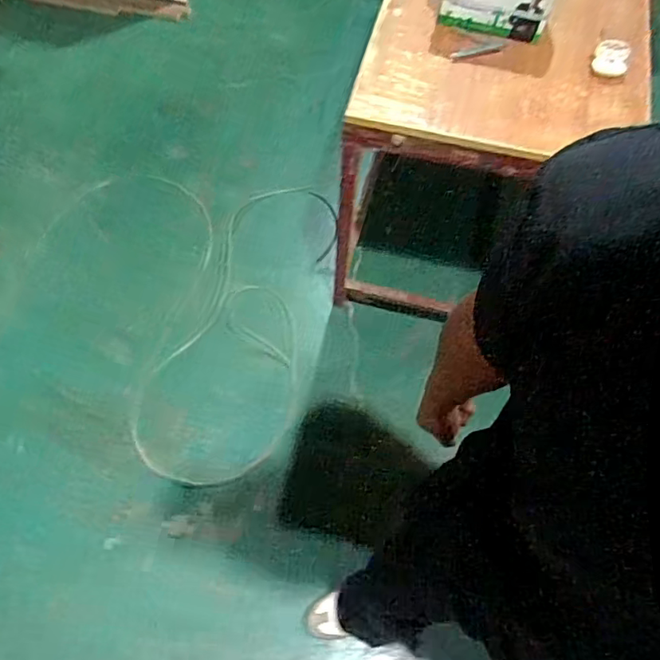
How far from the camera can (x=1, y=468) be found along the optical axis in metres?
1.679

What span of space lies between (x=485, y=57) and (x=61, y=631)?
1724mm

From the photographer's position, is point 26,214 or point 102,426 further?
point 26,214

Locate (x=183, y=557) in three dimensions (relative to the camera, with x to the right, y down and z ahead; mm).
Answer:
(-397, 618, 1539)

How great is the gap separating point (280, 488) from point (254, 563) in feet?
0.708

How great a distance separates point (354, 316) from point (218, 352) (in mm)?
459

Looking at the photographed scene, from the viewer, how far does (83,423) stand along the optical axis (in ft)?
5.718

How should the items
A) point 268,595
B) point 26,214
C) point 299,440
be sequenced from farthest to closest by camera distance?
point 26,214
point 299,440
point 268,595

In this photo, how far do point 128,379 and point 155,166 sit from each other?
98.1cm

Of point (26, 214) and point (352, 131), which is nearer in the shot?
point (352, 131)

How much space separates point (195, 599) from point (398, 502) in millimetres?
595

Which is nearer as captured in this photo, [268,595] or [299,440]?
[268,595]

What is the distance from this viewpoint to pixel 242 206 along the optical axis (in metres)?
2.015

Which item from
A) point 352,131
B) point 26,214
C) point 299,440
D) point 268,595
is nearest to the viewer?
point 352,131

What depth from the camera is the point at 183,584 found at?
59.02 inches

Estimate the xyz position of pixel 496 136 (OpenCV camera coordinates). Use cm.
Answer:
(32.9, -38.3, 112.3)

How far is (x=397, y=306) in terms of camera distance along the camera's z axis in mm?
1898

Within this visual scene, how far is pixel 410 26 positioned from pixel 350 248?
0.735 m

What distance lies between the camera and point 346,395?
5.818 ft

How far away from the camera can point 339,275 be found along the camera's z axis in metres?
1.920

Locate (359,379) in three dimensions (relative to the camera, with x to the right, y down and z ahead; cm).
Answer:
(9.4, 15.5, 178.9)

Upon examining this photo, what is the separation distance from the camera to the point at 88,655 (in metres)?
1.439

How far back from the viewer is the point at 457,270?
1.805 m
